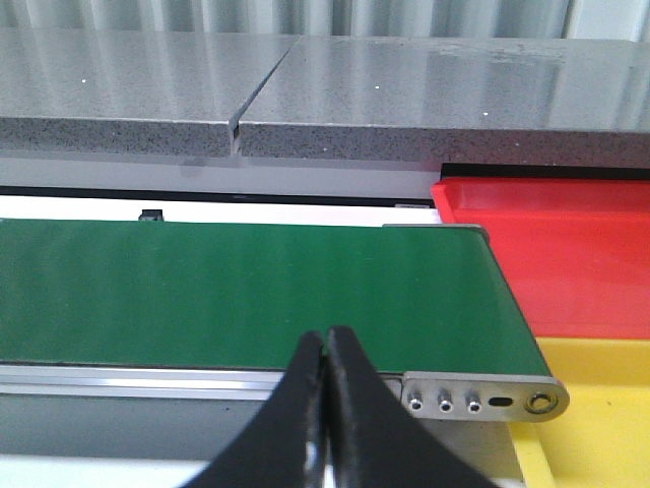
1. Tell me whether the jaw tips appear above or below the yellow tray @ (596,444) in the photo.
above
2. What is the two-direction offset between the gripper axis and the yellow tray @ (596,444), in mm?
right: 155 millimeters, down: 147 millimeters
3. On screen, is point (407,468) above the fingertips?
no
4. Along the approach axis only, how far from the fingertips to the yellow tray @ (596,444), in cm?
approx. 13.4 centimeters
